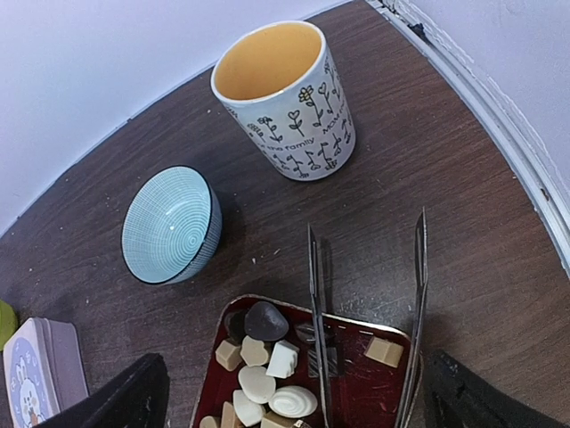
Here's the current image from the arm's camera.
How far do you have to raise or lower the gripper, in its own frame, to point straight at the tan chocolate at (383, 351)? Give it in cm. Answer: down: 7.6 cm
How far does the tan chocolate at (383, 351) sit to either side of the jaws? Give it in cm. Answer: right: 6.3 cm
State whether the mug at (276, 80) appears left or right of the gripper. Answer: left
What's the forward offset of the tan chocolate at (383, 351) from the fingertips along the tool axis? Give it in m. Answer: 0.070 m
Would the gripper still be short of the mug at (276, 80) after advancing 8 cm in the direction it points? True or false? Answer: true
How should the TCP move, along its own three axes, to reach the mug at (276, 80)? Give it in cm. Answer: left: 1.3 cm / up: 9.2 cm / forward: 20.2 cm
